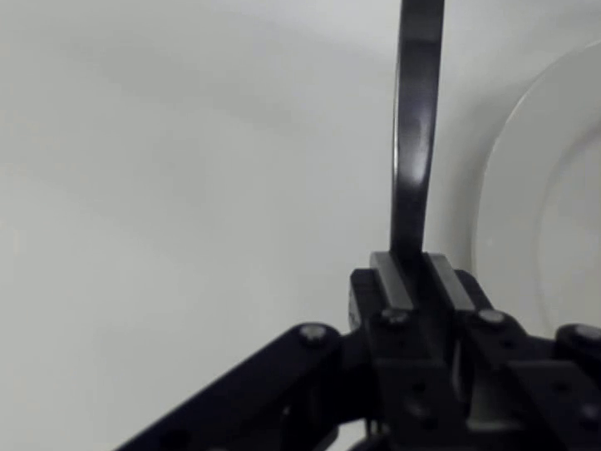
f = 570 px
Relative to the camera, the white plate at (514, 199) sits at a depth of 0.27 m.
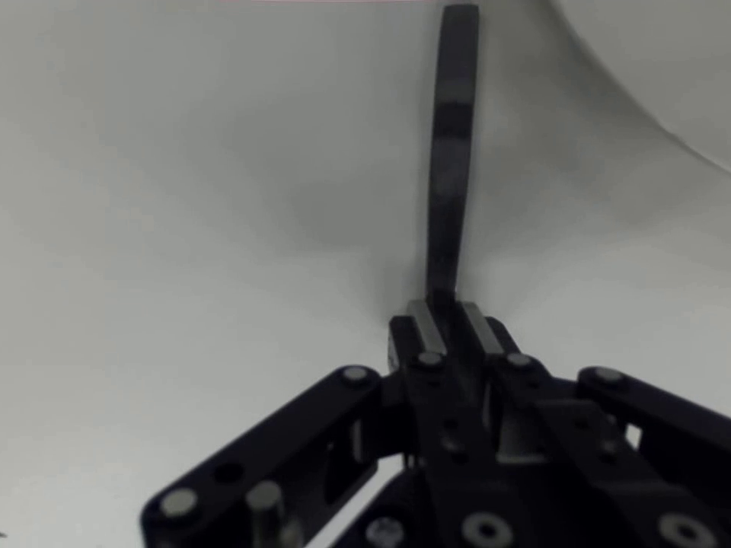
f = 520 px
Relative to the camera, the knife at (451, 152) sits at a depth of 0.15 m.
